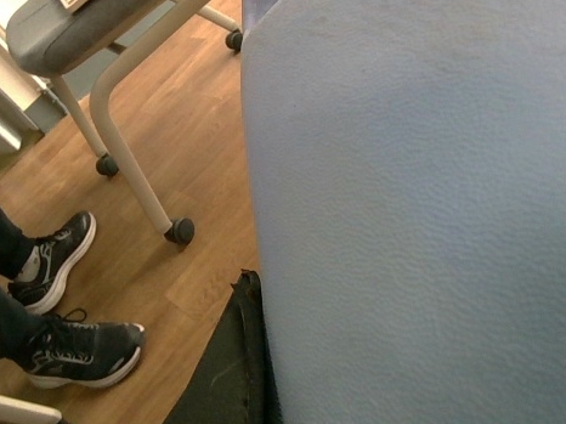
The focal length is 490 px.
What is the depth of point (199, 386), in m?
0.067
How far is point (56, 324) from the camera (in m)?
0.818
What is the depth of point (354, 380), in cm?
6.3
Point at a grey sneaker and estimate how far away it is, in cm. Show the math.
Location: (92, 355)
Edge pixels: (30, 349), (137, 361)
Apparent size = sqrt((137 - 30)**2 + (361 - 349)**2) = 108 px
Real size ~ 17.9 cm
Distance = focal length * real size / apparent size = 490 * 17.9 / 108 = 81.2 cm
